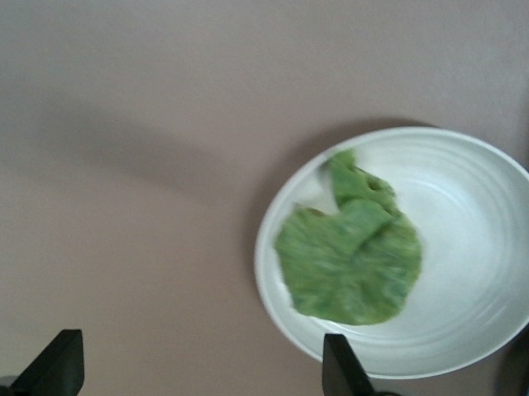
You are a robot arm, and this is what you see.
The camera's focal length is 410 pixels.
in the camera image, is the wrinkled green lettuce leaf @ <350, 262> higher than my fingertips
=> Yes.
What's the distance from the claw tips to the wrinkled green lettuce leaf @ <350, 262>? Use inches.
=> ~6.5in.
